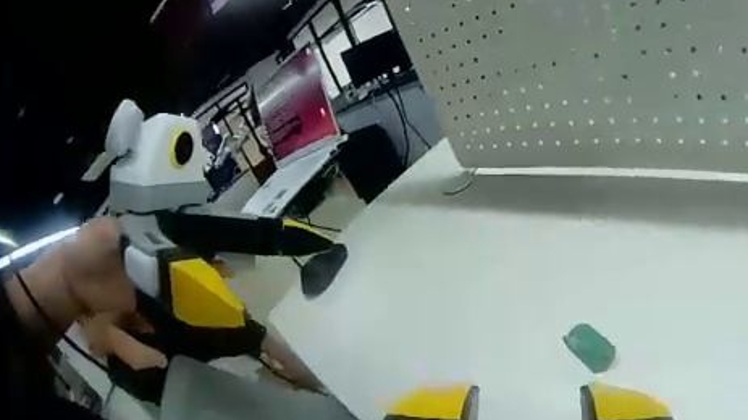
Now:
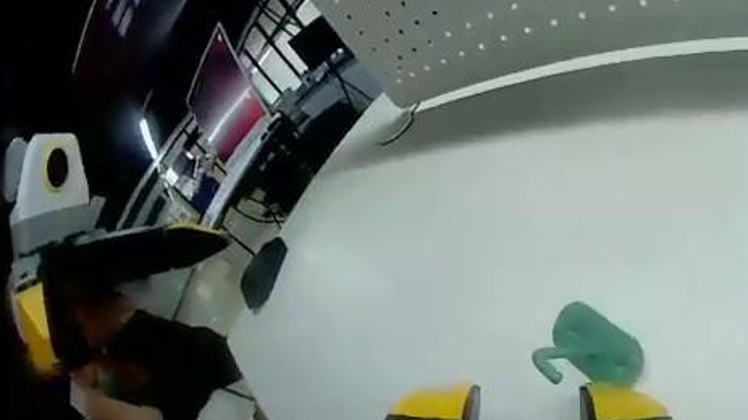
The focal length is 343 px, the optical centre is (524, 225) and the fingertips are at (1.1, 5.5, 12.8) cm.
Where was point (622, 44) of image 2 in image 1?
[648, 164]
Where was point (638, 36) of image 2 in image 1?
[659, 161]
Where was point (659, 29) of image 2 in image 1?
[675, 159]
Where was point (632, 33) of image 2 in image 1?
[654, 158]
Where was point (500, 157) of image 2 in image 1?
[542, 230]
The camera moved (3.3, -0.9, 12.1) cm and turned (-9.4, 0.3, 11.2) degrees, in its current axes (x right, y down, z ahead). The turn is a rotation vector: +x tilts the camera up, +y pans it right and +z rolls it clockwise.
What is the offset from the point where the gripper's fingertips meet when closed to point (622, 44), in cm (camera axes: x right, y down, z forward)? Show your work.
Match in image 1: (648, 164)
Lens distortion: too large to triangulate
Estimated depth ≈ 24.7 cm
Right of the camera ≈ 8.1 cm
Down from the camera ≈ -15.0 cm
From the fingertips = (right, down, depth) - fingertips = (8.1, -15.0, 24.7) - (1.1, 5.5, 12.8) = (7.0, -20.5, 11.9) cm
If I closed now, would that point be between the fingertips? no
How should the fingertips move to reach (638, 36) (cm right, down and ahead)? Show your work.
Match in image 1: (659, 161)
Lens distortion: too large to triangulate
Estimated depth ≈ 23.6 cm
Right of the camera ≈ 9.2 cm
Down from the camera ≈ -15.4 cm
From the fingertips = (right, down, depth) - fingertips = (9.2, -15.4, 23.6) - (1.1, 5.5, 12.8) = (8.1, -20.9, 10.8) cm
If I closed now, would that point be between the fingertips? no
